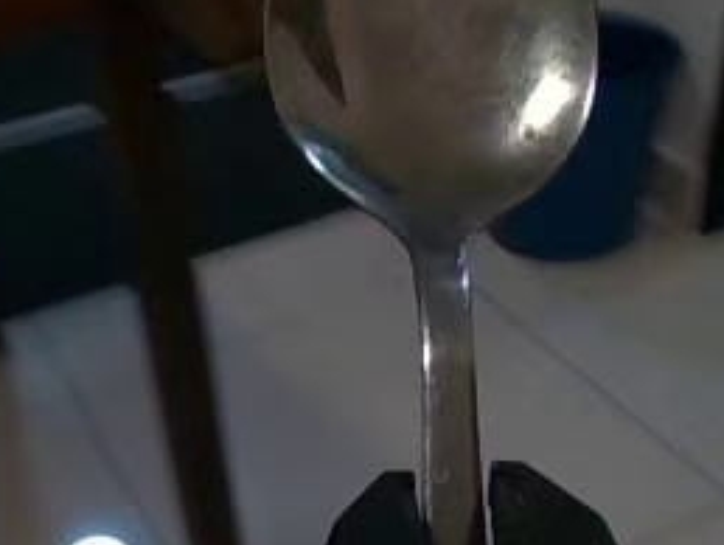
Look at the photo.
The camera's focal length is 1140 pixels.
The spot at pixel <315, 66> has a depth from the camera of thirteen centimetres.
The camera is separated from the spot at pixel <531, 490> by ten centimetres.
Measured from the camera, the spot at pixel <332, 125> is thirteen centimetres away.
